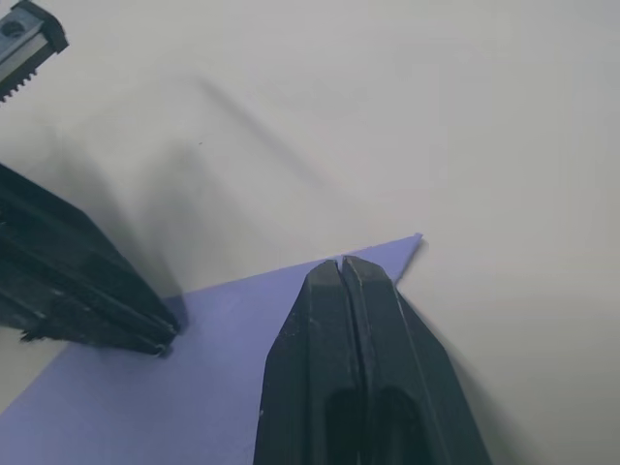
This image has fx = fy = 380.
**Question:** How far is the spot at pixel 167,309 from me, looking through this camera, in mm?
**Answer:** 101 mm

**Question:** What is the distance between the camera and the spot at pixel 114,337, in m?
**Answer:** 0.093 m

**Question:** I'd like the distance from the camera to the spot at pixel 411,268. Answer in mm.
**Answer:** 97 mm

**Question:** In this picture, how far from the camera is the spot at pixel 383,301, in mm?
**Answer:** 71 mm

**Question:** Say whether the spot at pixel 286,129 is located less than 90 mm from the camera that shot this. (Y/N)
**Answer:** N

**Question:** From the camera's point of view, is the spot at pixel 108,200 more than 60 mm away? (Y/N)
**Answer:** Y

